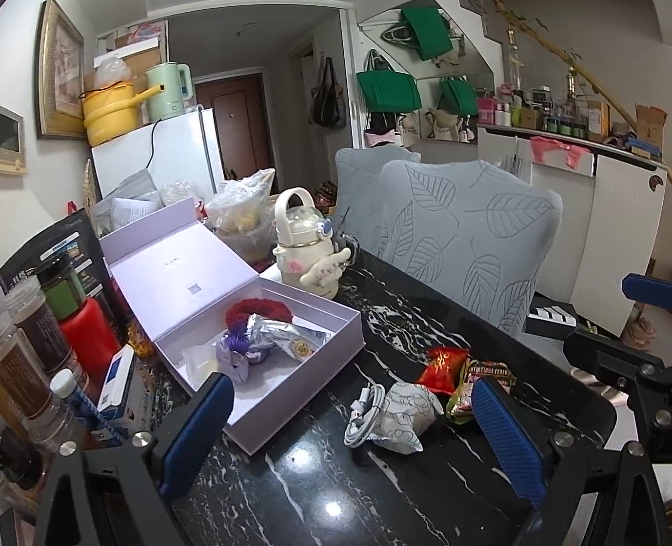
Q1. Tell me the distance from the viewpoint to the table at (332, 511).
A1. 212 millimetres.

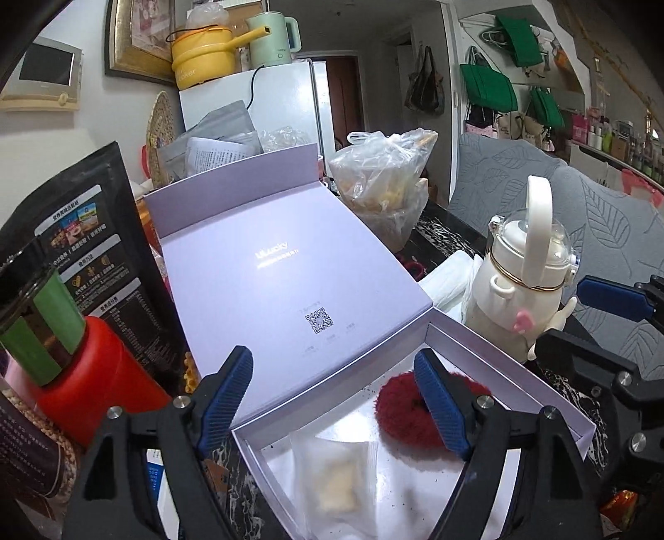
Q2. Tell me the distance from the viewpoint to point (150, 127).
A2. 298 millimetres.

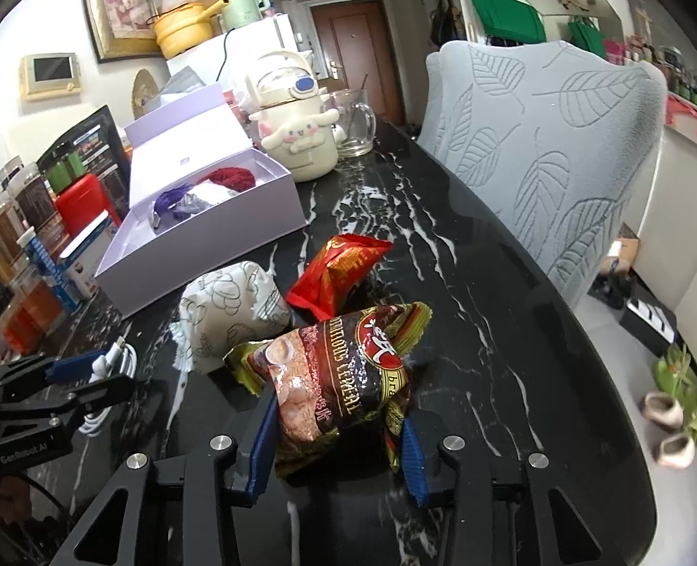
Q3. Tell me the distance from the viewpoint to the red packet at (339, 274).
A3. 179 millimetres.

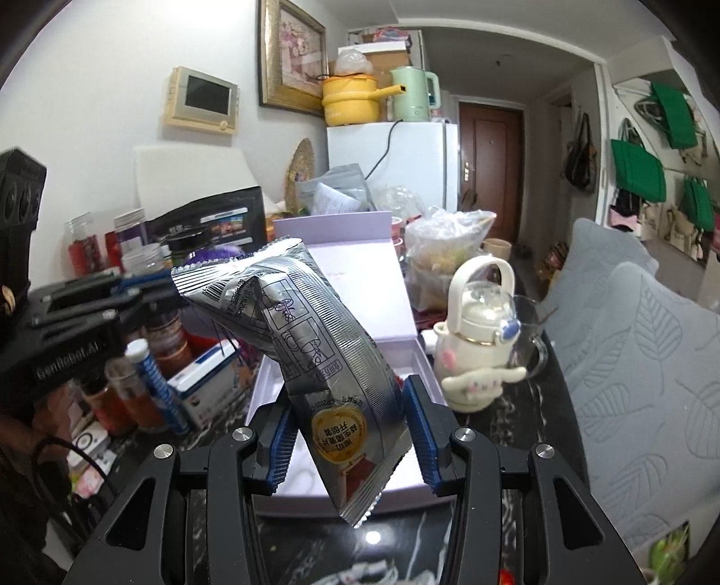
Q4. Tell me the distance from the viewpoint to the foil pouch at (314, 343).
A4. 88 millimetres.

